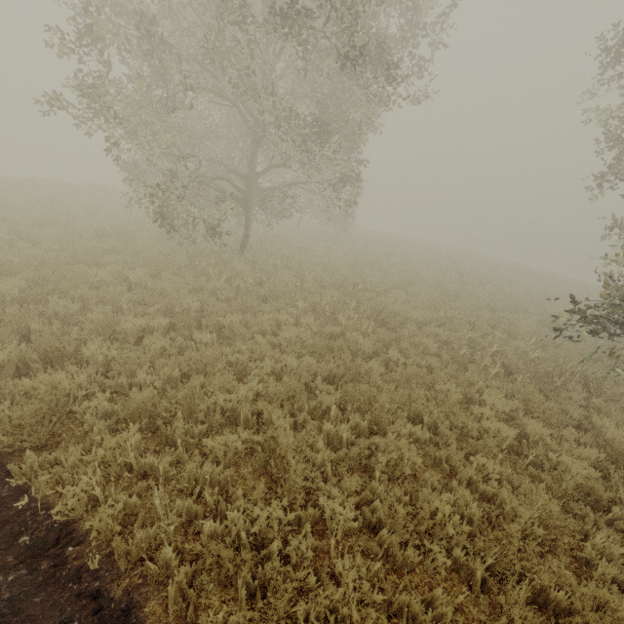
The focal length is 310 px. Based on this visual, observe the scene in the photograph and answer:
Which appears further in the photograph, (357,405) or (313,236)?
(313,236)

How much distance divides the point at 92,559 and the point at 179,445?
1292mm

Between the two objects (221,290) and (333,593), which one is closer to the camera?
(333,593)

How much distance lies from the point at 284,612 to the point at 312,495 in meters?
1.22

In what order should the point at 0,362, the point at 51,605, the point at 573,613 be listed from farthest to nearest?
the point at 0,362, the point at 573,613, the point at 51,605

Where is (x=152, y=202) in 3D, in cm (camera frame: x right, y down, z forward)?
(-478, -329, 936)

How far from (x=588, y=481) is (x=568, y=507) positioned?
1.65 ft

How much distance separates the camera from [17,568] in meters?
2.83

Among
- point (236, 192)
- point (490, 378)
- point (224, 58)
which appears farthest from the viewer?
point (236, 192)

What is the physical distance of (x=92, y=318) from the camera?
252 inches

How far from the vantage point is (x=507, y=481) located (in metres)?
5.05

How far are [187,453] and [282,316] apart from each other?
455cm

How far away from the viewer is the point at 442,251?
112 ft

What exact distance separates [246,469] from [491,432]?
13.1 ft

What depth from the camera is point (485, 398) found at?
21.6 ft

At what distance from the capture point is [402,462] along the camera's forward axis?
14.4 ft

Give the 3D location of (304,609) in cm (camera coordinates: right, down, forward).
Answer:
(-7, 282, 296)

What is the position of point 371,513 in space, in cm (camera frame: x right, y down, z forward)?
(76, 254, 393)

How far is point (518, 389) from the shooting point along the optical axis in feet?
22.9

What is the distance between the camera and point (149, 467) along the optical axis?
12.7 feet

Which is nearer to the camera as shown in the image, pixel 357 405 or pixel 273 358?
pixel 357 405
